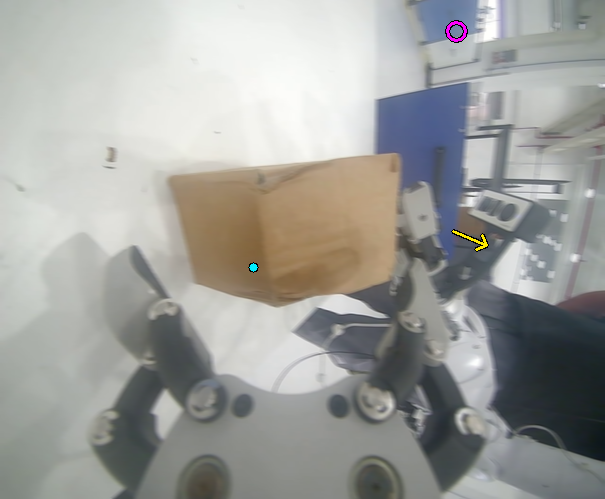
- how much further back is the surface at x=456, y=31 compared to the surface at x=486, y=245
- Roughly 128.1 in.
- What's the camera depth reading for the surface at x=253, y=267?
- The surface at x=253, y=267 sits about 4.8 in away.
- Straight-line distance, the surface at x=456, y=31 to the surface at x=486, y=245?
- Just about 220.0 in.
